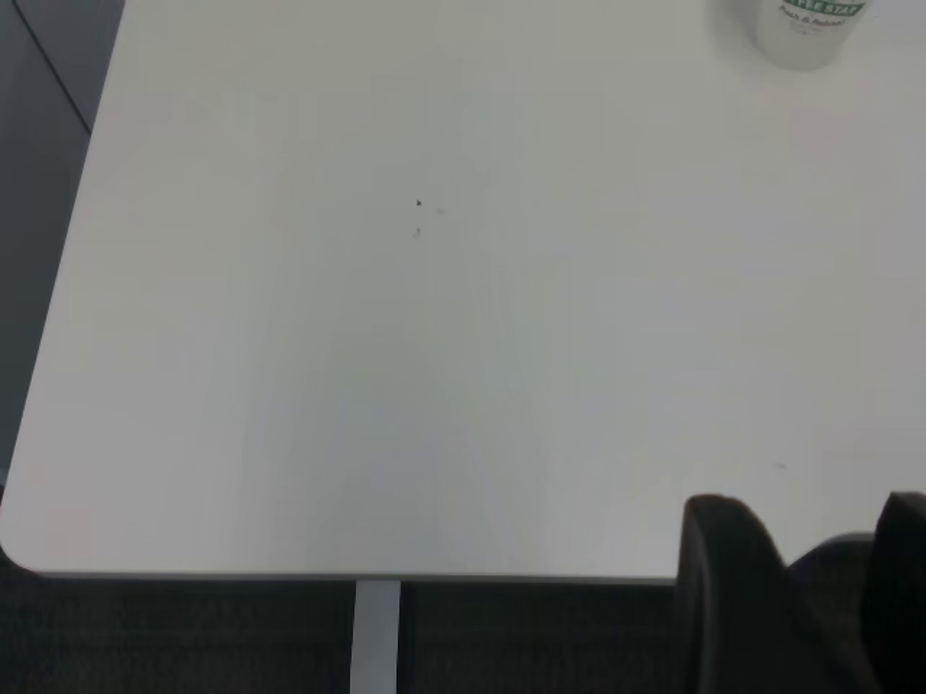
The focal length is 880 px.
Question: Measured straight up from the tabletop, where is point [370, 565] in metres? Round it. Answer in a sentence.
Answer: Relative to the tabletop, the height of point [370, 565] is 0.00 meters.

